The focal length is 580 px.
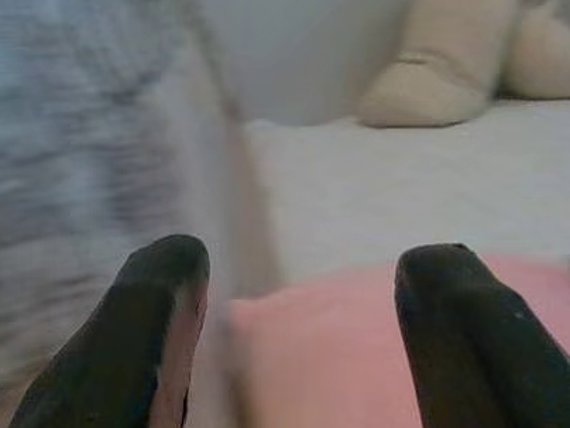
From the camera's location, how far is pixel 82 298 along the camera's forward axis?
13.2 cm

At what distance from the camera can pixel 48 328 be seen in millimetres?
113

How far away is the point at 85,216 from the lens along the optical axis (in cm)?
15.4

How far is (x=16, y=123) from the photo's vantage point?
0.435 ft

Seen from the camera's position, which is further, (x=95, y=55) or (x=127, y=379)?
(x=95, y=55)

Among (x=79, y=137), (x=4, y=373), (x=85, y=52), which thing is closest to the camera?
(x=4, y=373)

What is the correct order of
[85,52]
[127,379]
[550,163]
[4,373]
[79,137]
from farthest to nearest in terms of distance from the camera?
1. [550,163]
2. [85,52]
3. [79,137]
4. [4,373]
5. [127,379]

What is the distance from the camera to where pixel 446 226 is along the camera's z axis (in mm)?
687

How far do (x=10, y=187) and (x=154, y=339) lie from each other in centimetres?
6.8

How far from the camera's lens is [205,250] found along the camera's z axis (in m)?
0.11

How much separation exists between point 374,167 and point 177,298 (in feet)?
2.71

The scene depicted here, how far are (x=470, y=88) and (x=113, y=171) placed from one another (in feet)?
3.13

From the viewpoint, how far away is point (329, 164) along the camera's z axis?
3.018 ft

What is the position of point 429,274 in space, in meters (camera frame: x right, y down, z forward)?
(0.023, 0.010, 0.092)

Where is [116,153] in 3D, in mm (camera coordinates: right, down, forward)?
(-62, -22, 210)

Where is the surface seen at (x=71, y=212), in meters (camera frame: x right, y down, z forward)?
(-0.054, 0.000, 0.144)

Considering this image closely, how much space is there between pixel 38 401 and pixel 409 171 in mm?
823

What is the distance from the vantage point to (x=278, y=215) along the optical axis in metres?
0.79

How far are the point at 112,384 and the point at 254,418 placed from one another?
0.24m

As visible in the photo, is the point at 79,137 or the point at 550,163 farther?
the point at 550,163

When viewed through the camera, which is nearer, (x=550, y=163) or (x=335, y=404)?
(x=335, y=404)

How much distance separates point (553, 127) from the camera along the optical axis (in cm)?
92.7

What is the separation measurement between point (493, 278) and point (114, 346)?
0.05 metres
